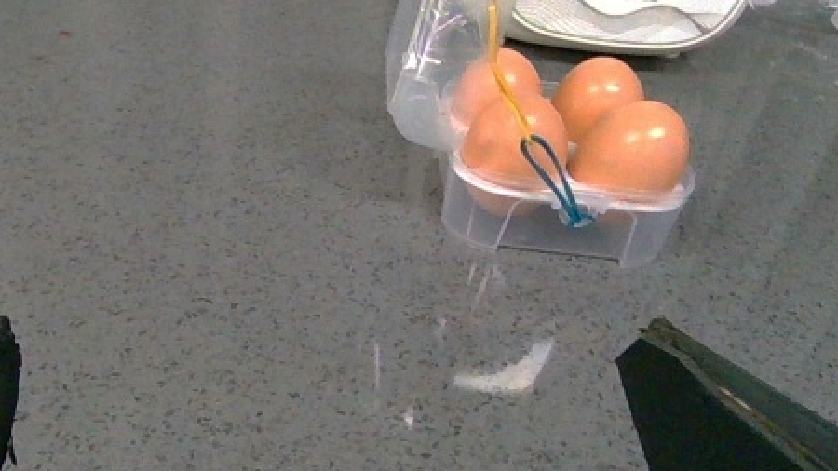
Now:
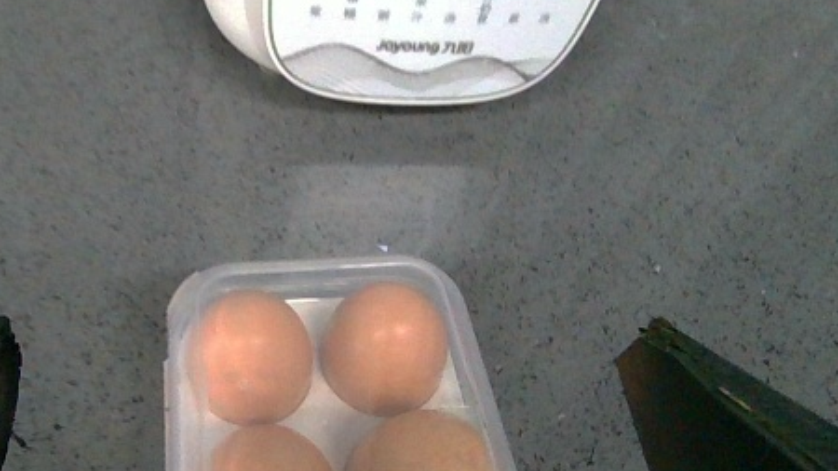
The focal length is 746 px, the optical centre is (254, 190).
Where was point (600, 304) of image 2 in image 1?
[770, 166]
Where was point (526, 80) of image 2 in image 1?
[702, 33]
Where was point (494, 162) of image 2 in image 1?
[675, 95]
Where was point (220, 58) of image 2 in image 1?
hidden
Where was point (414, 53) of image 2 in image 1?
out of view
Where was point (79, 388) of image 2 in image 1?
[362, 144]
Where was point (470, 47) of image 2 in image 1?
out of view
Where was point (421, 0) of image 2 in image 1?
out of view
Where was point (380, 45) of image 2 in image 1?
out of view
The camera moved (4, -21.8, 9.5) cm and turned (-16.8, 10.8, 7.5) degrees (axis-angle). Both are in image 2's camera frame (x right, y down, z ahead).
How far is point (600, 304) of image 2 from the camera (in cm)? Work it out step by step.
Same point in image 1: (770, 166)
Lens distortion: small
Corrected for the turn = (770, 166) rotated by (16.8, -10.8, -7.5) degrees = (588, -104)
Parallax in y = -104 - 304 = -408 px
Pixels from centre = -104 - 190 = -294 px
Depth = (focal length × move down - pixels from centre × move ahead) / parallax = (746 × (-21.8) - (-294) × 9.5) / (-408) = (-16262.8 - (-2793)) / (-408) = -13469.8 / (-408) = 33.0 cm
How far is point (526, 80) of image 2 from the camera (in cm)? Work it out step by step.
Same point in image 1: (702, 33)
Lens distortion: small
Corrected for the turn = (702, 33) rotated by (16.8, -10.8, -7.5) degrees = (530, -243)
Parallax in y = -243 - 80 = -323 px
Pixels from centre = -243 - 190 = -433 px
Depth = (focal length × move down - pixels from centre × move ahead) / parallax = (746 × (-21.8) - (-433) × 9.5) / (-323) = (-16262.8 - (-4113.5)) / (-323) = -12149.3 / (-323) = 37.6 cm
